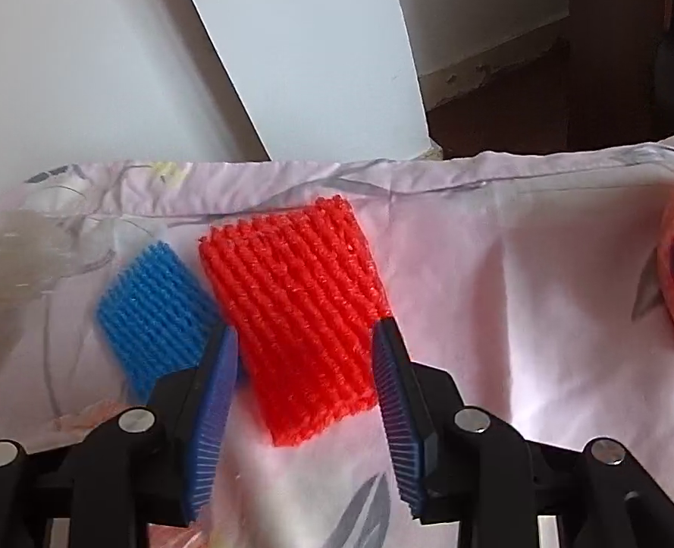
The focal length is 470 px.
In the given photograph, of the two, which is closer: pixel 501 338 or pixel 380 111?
pixel 501 338

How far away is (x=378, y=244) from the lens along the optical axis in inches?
7.79

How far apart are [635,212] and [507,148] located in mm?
822

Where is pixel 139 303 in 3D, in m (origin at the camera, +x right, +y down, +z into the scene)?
(-0.092, 0.016, 0.205)

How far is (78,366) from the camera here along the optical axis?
213mm

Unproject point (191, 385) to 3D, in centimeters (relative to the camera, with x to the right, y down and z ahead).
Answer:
(-2.9, 2.4, 9.1)

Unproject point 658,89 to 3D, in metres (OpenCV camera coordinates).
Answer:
(0.435, -0.224, 0.479)

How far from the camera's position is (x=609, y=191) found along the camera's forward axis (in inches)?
6.55

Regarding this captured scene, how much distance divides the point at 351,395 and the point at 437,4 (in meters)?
0.95

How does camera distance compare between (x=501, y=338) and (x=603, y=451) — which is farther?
(x=501, y=338)

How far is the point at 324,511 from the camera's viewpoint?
149 mm

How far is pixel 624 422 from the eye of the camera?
0.13 meters

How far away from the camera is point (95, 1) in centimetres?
51.6

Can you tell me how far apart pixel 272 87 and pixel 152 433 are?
617 millimetres

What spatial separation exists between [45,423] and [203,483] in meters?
0.18

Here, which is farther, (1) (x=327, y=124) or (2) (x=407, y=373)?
(1) (x=327, y=124)

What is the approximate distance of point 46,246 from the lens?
143 millimetres

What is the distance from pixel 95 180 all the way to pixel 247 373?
20.8 centimetres

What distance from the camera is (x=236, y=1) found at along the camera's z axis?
0.51 m

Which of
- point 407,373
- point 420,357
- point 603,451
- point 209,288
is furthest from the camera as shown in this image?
point 209,288

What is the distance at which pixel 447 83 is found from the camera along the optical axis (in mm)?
993

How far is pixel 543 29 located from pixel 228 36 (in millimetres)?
850

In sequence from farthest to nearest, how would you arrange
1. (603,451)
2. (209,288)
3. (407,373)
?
(209,288) → (407,373) → (603,451)
